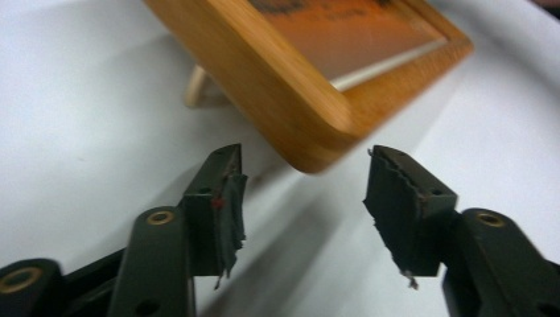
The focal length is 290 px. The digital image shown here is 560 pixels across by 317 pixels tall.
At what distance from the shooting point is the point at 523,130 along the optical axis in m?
0.186

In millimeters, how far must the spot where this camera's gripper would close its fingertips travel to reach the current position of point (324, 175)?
24

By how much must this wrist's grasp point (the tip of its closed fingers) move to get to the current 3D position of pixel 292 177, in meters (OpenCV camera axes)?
(-0.004, 0.006, 0.016)

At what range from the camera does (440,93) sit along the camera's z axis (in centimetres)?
18.3

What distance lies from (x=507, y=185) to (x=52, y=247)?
214 millimetres

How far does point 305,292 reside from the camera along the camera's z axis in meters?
0.107

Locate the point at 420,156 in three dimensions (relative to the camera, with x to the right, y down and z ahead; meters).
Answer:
(0.076, -0.001, 0.154)

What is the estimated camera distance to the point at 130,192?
0.108 m

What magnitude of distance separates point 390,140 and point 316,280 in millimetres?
84

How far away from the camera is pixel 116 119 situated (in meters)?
0.120

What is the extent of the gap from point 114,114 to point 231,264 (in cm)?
8.5

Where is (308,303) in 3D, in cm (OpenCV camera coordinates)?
(1.0, 5.3, 10.6)

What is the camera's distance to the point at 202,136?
12.6cm

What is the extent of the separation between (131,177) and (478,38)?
0.870ft

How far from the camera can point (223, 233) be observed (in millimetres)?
73

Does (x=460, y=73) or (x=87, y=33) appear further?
(x=460, y=73)

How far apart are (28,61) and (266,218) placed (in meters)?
0.121

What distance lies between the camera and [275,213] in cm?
11.8

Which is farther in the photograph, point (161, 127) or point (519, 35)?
point (519, 35)

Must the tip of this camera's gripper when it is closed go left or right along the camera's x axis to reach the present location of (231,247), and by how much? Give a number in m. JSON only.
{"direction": "left", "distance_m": 0.023}

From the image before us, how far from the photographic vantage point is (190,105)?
0.430ft

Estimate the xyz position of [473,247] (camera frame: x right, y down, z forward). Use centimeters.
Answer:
(3.9, 1.8, 5.7)

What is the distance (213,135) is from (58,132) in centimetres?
5.9

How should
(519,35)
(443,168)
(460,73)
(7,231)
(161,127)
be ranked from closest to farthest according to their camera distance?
(7,231)
(161,127)
(443,168)
(460,73)
(519,35)

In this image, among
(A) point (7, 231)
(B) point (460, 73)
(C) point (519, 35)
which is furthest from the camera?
(C) point (519, 35)

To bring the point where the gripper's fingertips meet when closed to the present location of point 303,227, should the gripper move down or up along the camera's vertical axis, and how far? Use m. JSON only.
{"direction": "down", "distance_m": 0.027}
